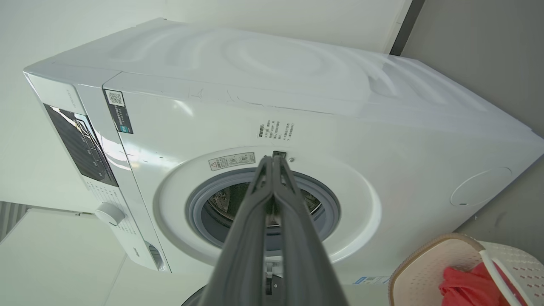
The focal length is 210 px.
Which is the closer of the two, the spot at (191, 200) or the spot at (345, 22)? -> The spot at (191, 200).
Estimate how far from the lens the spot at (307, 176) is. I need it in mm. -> 382 mm.
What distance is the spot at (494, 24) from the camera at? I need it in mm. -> 453 mm.
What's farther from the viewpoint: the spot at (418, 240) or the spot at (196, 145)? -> The spot at (418, 240).
